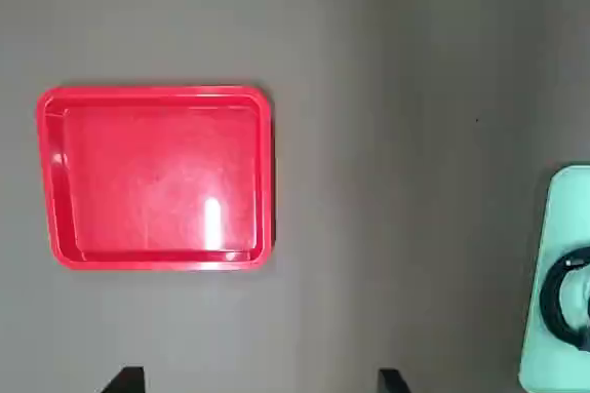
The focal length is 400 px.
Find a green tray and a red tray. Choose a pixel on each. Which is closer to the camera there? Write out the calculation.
Green tray: at (555, 368), depth ≈ 66.9 cm
Red tray: at (158, 172), depth ≈ 60.7 cm
Comparison: 60.7 < 66.9
Closer to the camera: red tray
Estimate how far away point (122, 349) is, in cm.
66.3
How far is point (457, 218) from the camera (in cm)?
62.1
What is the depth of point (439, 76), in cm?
58.1
